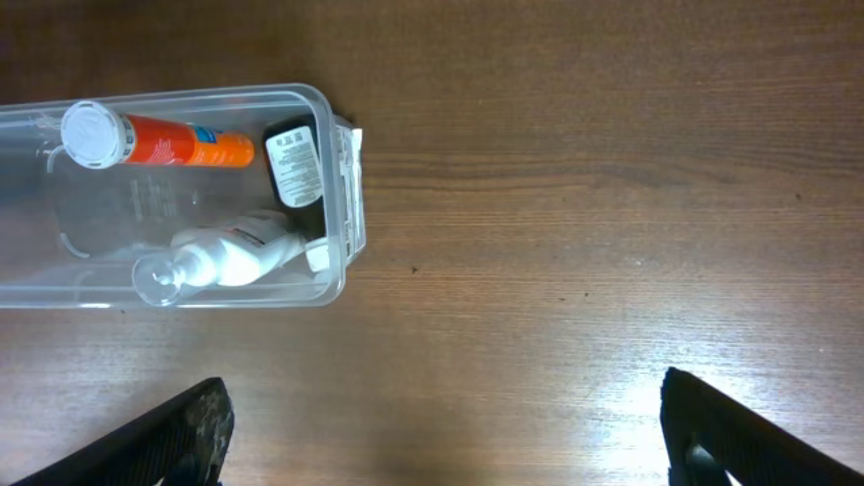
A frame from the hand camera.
Prompt: What do the fingertips have to move, sideways, up/down and forward/back, to reach the orange bottle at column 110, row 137? Report lengths in centimeters.
Response: 17 to the left, 3 up, 15 forward

Prompt: how far is the white label at column 294, row 162 in front of gripper along the direction its pointing
Report lengths in centimeters.
Response: 24

Prompt: lateral delta fingertips to the white label at column 294, row 162
Report lengths in centimeters.
Response: 10 to the left

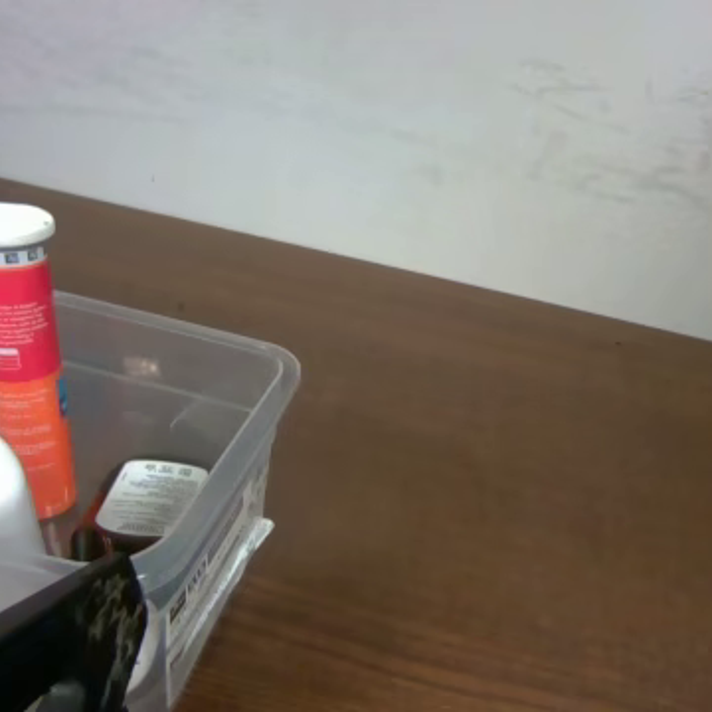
Prompt: how far is the white label at column 159, row 485 in front of gripper along the direction its pointing
Report lengths in centimeters.
Response: 15

Prompt: lateral delta fingertips to the white label at column 159, row 485
Report lengths in centimeters.
Response: 12 to the left

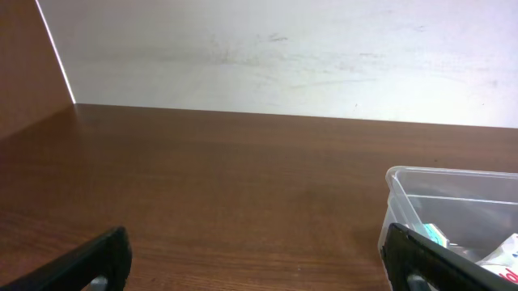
Prompt: how far is the container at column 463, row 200 in front of gripper along the direction its pointing
Report lengths in centimeters.
Response: 15

Prompt: lateral delta fingertips to the container
Report lengths in centimeters.
Response: 21 to the right

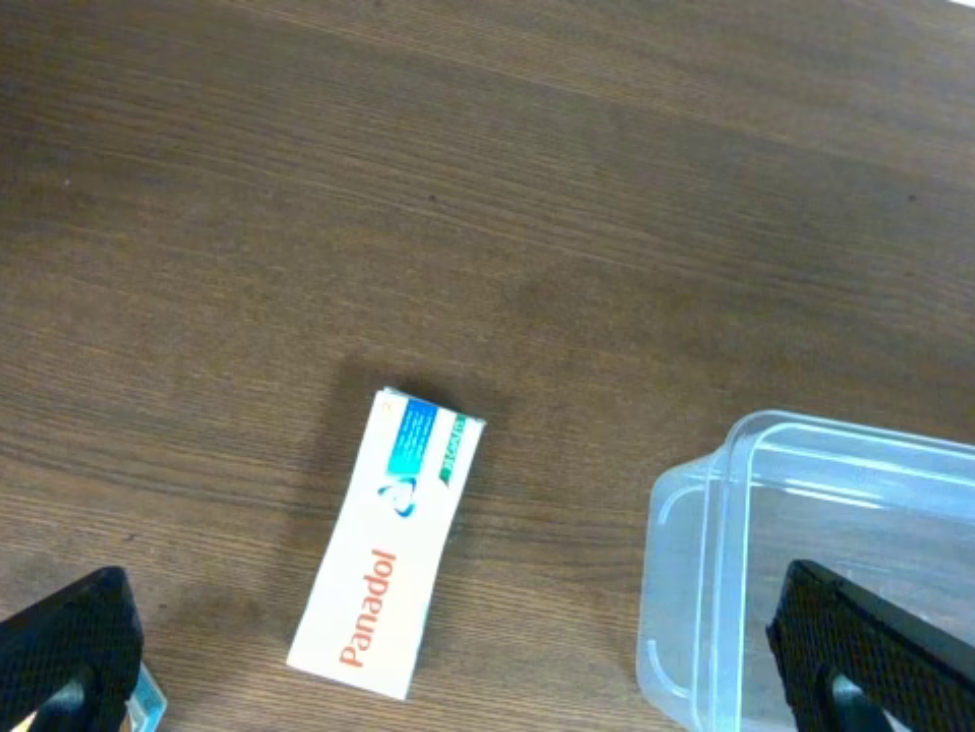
Prompt: how far is the container at column 959, row 527 in front of gripper along the direction its pointing
Report lengths in centimeters.
Response: 21

Prompt: lateral delta fingertips to the container at column 959, row 527
Report lengths in centimeters.
Response: 27 to the right

